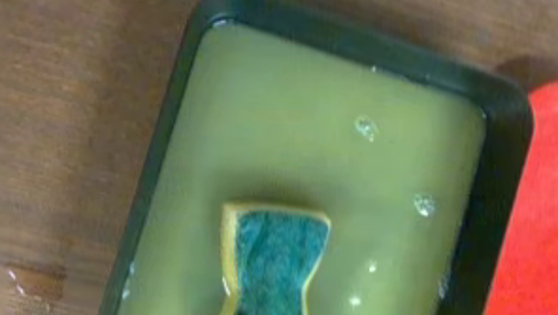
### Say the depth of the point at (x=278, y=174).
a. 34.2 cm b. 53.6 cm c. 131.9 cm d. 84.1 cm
a

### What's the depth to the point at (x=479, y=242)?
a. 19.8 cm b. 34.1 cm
b

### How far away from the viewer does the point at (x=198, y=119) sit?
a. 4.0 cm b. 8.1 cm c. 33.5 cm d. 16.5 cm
c

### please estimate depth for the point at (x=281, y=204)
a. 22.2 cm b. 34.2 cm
b

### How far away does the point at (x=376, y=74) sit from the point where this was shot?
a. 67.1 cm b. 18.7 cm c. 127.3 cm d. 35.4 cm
d

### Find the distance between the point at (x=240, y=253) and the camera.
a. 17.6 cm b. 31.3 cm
b

